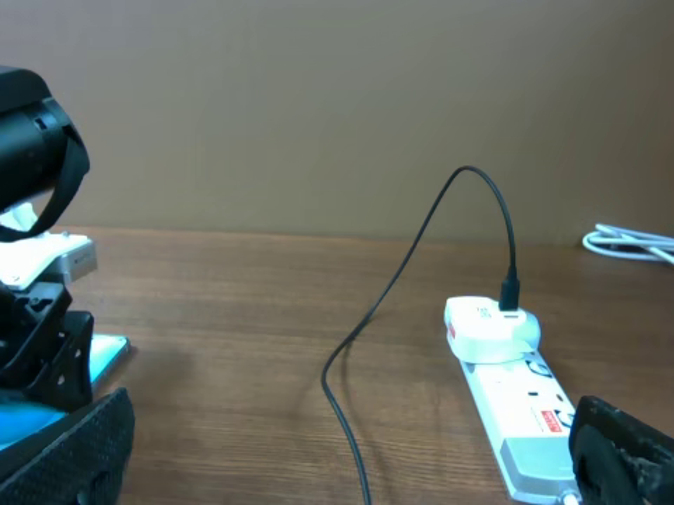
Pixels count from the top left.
Q1. Depth estimate for pixel (127, 286), please. Use m. Leave out the unit.
A1. 0.510

Q2. Looking at this photo, what's the depth of pixel (445, 413) in m? Leave out the unit.
A2. 0.345

Q3. How far off is pixel (555, 272) from pixel (558, 230) in m? Leave out the unit.
A3. 0.097

Q4. Give the depth of pixel (233, 188) relative to the camera. Use m. Leave out the unit.
A4. 0.627

Q5. Camera-to-pixel (555, 272) range in m? Leave out the unit.
A5. 0.552

Q6. pixel (570, 55) further than 0.22 m from cam
True or false?
A6. true

